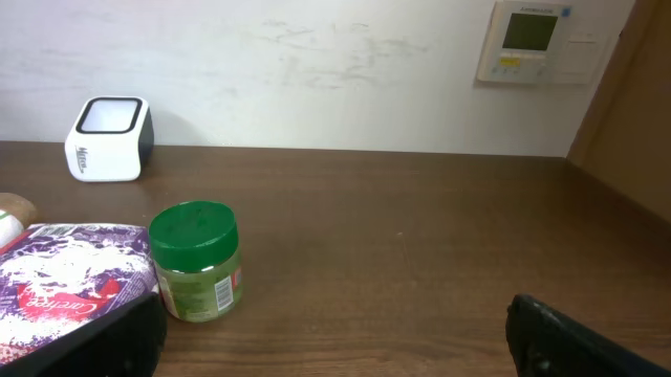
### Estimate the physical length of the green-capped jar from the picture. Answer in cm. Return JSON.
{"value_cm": 10.0}

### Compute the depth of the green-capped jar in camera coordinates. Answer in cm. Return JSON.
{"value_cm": 26.5}

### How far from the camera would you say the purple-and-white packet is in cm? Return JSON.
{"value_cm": 25.0}

